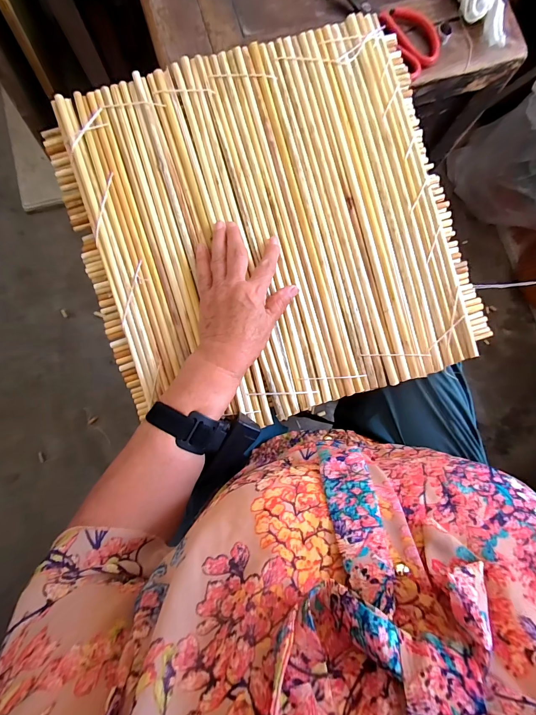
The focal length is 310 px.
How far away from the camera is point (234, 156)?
358 millimetres

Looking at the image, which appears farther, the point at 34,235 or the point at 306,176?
the point at 34,235

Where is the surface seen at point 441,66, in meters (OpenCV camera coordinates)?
(0.216, -0.363, 0.408)

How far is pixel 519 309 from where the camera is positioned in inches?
37.28

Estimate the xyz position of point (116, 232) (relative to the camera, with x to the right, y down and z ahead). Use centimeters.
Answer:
(-17.1, -14.0, 35.1)

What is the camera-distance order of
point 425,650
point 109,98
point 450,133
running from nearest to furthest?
point 425,650 → point 109,98 → point 450,133

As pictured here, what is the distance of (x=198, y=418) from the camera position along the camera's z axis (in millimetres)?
289

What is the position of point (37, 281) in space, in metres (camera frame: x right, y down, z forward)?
(-0.596, -0.194, 0.794)

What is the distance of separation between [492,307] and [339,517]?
971mm

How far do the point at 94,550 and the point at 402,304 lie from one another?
14.93 inches

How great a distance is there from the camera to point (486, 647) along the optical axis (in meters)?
0.133

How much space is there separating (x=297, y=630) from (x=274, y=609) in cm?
1.9

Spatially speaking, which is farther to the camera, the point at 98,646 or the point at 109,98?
the point at 109,98

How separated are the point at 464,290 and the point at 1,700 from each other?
0.514 meters

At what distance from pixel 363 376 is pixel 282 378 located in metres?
0.093

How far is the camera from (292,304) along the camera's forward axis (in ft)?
1.183

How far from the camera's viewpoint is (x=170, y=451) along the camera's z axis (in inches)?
11.02

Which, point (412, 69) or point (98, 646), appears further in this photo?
point (412, 69)

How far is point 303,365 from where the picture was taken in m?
0.363

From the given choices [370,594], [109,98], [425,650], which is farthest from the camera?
[109,98]

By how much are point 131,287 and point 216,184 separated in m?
0.151

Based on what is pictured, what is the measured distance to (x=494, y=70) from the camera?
1.399ft

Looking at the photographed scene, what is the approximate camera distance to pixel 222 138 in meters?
0.358
